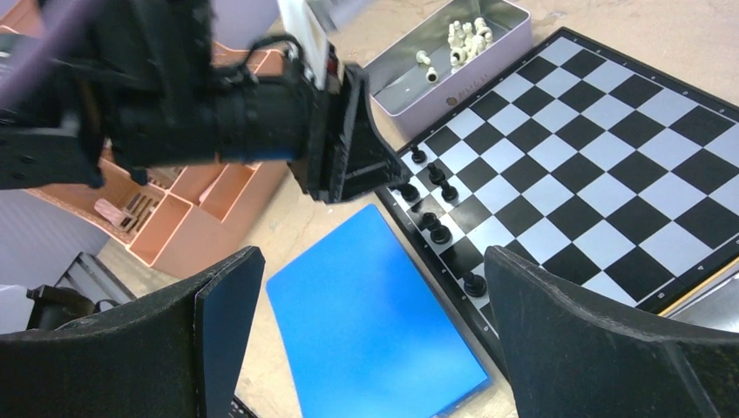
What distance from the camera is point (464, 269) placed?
0.337 metres

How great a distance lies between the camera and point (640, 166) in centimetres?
31.4

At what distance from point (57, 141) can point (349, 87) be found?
15.8cm

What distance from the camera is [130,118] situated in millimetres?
203

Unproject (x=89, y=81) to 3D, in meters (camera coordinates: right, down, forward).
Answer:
(-0.150, -0.070, 0.196)

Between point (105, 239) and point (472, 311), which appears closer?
point (472, 311)

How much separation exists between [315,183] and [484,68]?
0.874 ft

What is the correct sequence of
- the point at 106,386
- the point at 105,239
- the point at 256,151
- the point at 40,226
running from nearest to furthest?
the point at 106,386, the point at 256,151, the point at 40,226, the point at 105,239

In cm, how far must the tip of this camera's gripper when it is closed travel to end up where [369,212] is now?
27.9

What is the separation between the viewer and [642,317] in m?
0.078

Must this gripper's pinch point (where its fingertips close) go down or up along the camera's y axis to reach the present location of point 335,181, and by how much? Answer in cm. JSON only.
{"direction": "up", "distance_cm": 3.9}

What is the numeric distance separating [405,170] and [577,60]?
233 millimetres

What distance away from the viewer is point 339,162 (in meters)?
0.265

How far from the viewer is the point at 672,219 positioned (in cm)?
28.5

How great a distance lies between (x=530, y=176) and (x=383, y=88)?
252mm

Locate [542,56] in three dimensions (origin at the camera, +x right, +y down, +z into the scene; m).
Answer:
(0.183, -0.175, 0.414)

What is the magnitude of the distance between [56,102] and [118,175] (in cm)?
51.1

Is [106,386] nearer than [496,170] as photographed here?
Yes

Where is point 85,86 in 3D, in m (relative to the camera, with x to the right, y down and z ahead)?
(-0.151, -0.067, 0.194)

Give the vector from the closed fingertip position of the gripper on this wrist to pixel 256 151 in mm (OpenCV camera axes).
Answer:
(-76, -56, 96)

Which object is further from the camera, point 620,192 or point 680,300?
point 620,192

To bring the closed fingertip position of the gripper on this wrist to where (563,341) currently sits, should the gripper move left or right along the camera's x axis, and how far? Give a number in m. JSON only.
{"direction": "right", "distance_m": 0.045}

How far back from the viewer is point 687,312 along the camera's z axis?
266 millimetres

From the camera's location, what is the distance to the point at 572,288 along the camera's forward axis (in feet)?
0.321

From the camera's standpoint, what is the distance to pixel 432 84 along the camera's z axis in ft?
1.586

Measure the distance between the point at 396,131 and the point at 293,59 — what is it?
0.232 metres

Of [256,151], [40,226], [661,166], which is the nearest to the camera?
[256,151]
